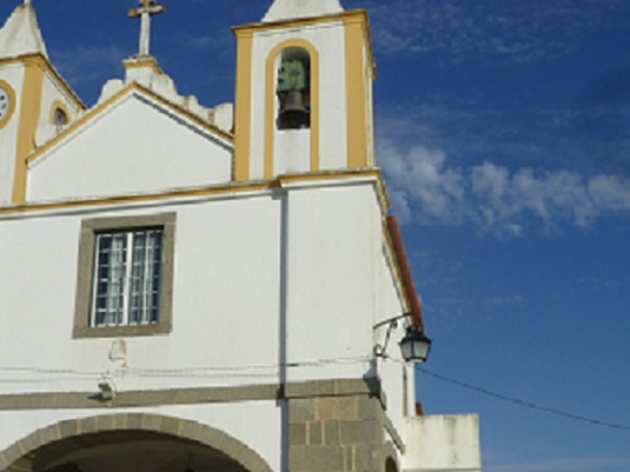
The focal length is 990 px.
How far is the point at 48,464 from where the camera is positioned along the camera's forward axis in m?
12.2

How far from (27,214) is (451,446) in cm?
706

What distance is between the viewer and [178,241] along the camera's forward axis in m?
11.9

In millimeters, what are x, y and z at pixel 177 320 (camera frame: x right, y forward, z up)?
(-1626, 11551, -996)

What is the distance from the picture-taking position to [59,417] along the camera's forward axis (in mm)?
11435

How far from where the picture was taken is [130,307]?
11.9 m

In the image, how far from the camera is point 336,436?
10.5 m

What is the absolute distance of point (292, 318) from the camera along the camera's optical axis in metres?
11.1

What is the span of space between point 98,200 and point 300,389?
364cm

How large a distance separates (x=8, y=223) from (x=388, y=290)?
16.6 ft

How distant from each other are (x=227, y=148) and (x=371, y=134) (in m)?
1.76

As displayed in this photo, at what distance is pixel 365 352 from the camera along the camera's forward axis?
10781 mm

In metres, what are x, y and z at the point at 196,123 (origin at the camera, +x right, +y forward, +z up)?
(-1.49, 12.42, 1.40)

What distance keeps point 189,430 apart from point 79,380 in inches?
60.7

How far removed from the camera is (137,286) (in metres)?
12.0

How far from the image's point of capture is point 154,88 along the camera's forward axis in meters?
13.0

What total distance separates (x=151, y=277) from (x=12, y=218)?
2.07 m

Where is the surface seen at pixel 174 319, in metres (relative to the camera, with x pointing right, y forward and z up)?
(-1.65, 11.56, -0.98)

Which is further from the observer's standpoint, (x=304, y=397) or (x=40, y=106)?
(x=40, y=106)
